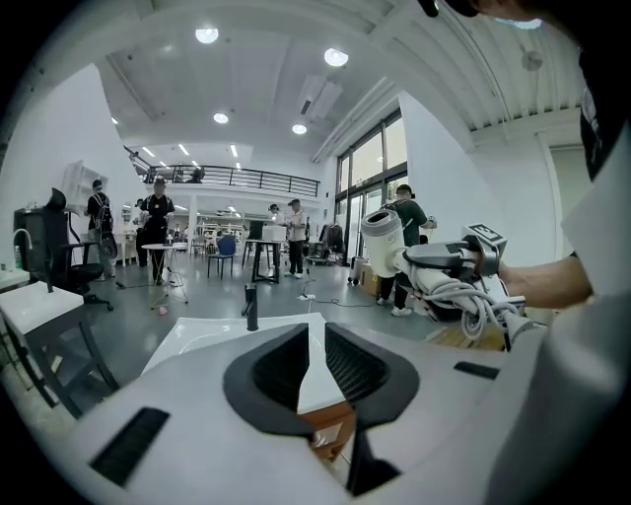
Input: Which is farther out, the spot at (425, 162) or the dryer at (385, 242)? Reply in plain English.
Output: I think the spot at (425, 162).
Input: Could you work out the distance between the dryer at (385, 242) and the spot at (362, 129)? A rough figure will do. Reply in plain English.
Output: Roughly 5.4 meters in a straight line.
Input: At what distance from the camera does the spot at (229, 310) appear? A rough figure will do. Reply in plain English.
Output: Its depth is about 1.4 meters.
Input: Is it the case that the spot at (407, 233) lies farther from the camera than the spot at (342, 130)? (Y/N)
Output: N
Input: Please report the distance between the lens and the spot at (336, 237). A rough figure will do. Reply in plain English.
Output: Its depth is about 4.8 meters.
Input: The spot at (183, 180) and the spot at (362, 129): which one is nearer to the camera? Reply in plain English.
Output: I'd say the spot at (362, 129).
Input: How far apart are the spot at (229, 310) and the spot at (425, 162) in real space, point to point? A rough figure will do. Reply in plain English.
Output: Around 3.7 meters, point to point.
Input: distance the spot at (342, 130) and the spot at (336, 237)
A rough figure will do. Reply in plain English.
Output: ~3.7 meters
